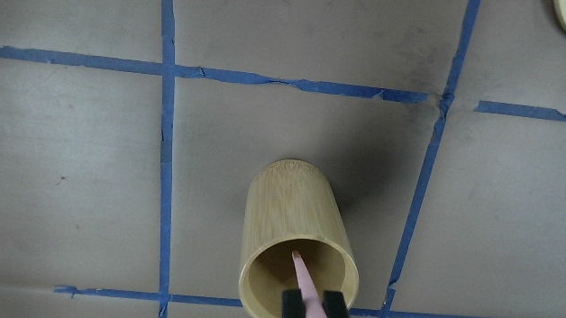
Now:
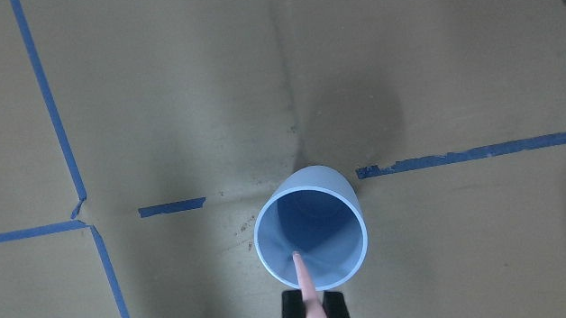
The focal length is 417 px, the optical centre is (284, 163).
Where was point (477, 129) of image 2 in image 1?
[34, 29]
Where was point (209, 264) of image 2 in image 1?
out of view
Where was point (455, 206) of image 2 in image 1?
[11, 106]
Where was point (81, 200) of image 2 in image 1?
out of view
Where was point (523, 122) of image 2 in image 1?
[81, 36]
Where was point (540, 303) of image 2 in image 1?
[93, 221]
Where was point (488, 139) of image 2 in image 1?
[46, 43]
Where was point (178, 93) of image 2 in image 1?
out of view
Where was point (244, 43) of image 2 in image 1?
out of view
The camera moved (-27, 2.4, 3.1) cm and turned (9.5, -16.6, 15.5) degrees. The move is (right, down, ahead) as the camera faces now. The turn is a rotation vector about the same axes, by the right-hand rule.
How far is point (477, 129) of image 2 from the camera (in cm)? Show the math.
Match in image 1: (34, 29)
Lens distortion: small
Corrected for the turn = (34, 29) rotated by (-9.5, 16.6, -15.5) degrees = (167, 159)
Disparity in x = 167 - 477 = -310 px
Pixels from centre = 167 - 284 = -117 px
Depth = (focal length * move right - pixels from centre * move ahead) / disparity = (417 * (-27) - (-117) * 3.1) / (-310) = (-11259 - (-362.7)) / (-310) = -10896.3 / (-310) = 35.1 cm
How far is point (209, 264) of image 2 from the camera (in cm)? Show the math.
Match in image 1: out of view, so can't triangulate
Depth ~ 42.7 cm
